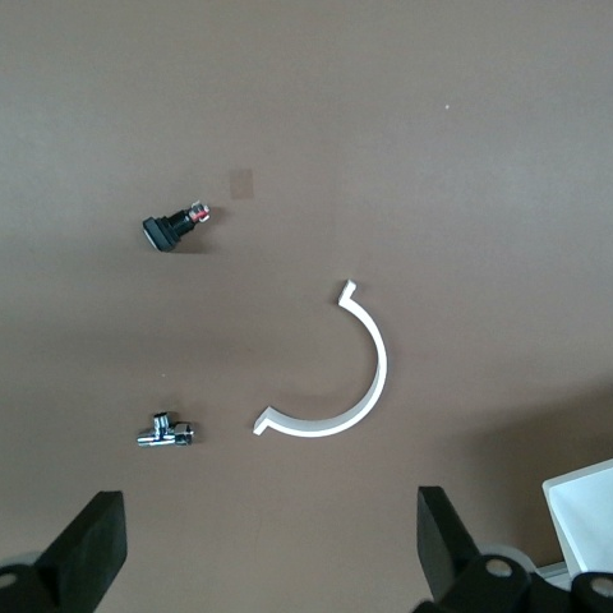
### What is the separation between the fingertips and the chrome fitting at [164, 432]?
41.7 cm

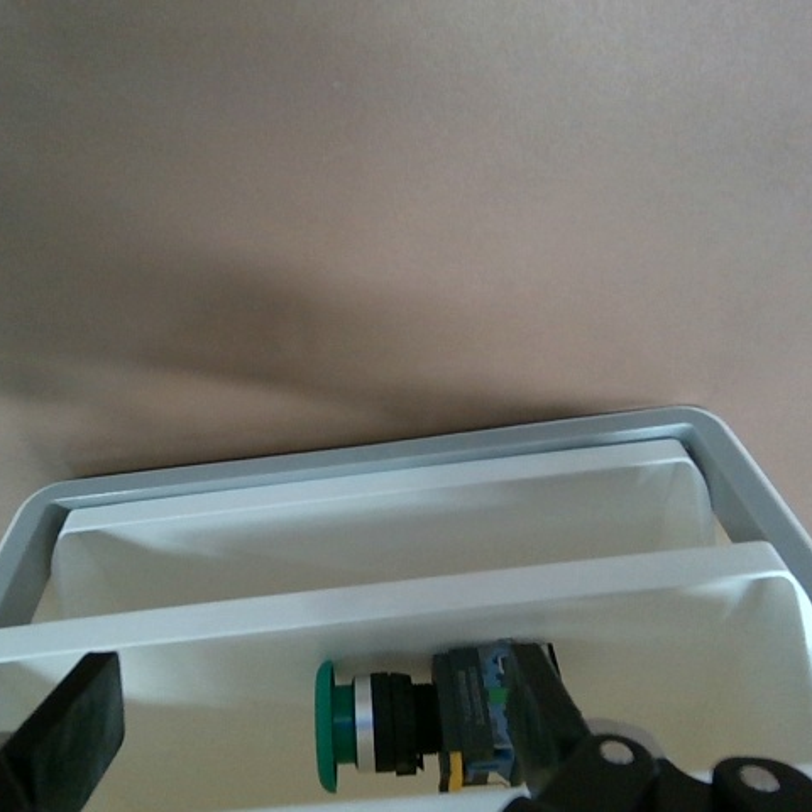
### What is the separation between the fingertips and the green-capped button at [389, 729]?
4.6 cm

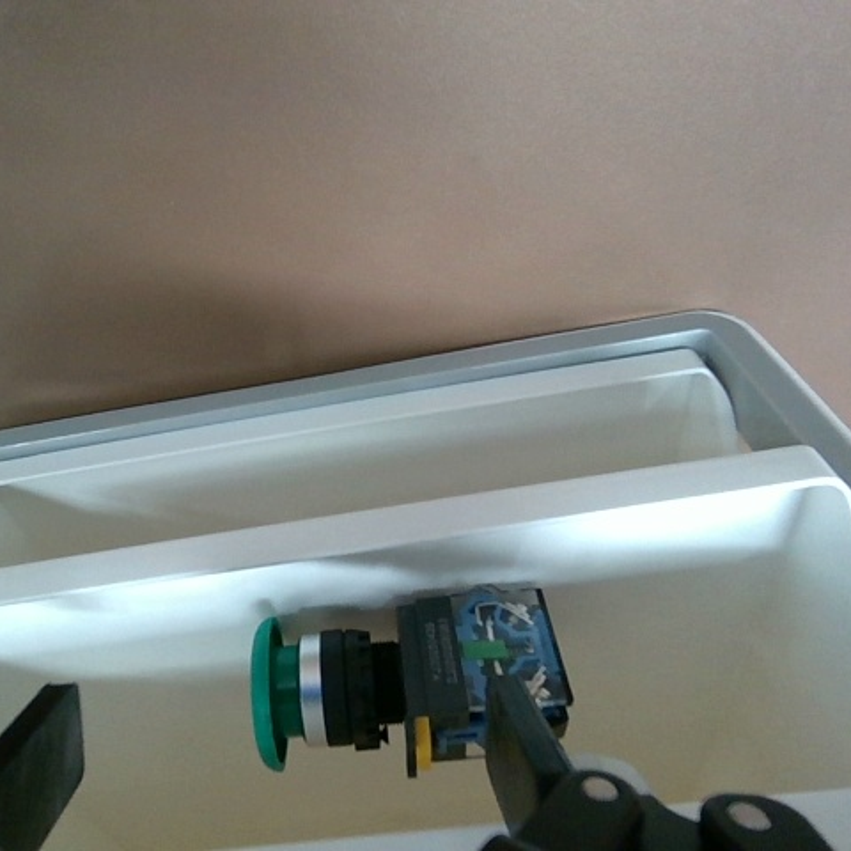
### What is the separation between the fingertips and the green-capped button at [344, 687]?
1.4 cm

